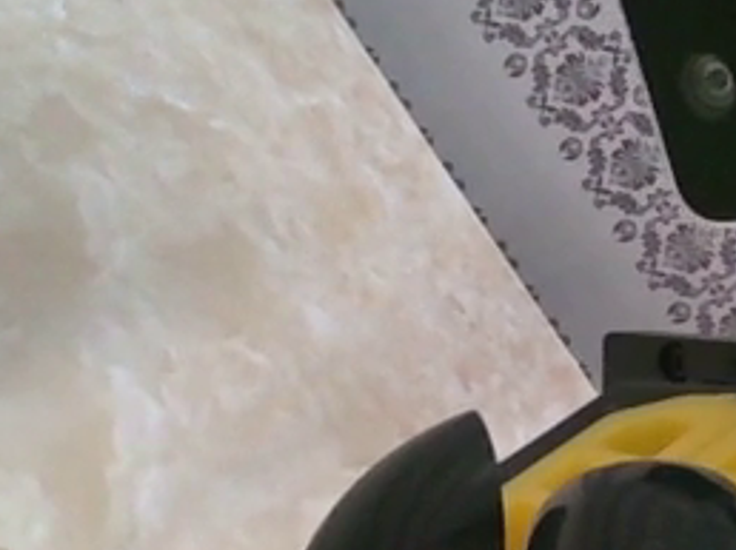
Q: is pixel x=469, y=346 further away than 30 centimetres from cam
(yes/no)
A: yes
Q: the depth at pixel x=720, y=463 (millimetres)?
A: 125 millimetres
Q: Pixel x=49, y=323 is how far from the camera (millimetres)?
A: 383 millimetres
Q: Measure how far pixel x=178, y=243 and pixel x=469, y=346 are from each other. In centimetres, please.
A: 17.2 centimetres
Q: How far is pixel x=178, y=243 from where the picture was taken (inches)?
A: 17.7 inches
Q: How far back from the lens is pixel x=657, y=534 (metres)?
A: 0.081 metres
